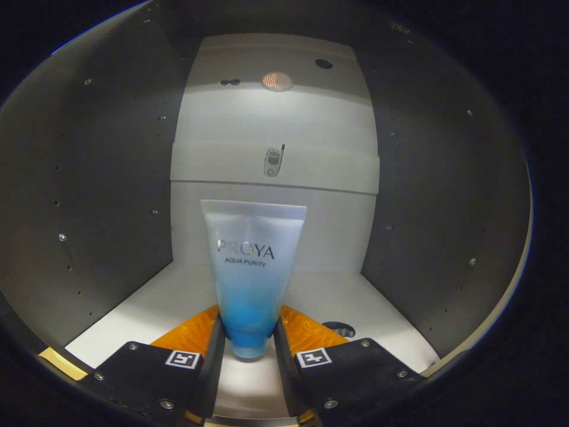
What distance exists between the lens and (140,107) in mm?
153

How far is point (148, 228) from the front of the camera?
0.215 meters

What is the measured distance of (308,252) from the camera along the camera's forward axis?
300 mm

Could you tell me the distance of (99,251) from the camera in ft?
0.392

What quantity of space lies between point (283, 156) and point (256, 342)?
256 mm

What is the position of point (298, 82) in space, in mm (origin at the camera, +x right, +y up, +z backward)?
(37, 265, -268)

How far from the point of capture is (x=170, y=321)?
0.145 meters

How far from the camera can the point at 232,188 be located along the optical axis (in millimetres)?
266

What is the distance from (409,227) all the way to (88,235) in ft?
1.147

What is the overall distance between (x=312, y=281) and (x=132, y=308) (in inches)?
9.95

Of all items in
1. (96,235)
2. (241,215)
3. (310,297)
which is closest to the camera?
(241,215)

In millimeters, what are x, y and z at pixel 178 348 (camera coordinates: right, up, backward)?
(-49, -77, -63)

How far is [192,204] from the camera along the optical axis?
268 millimetres

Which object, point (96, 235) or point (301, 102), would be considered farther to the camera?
point (301, 102)

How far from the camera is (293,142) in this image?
0.271 m

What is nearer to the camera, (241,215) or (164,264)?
(241,215)

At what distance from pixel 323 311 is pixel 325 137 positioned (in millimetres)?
277
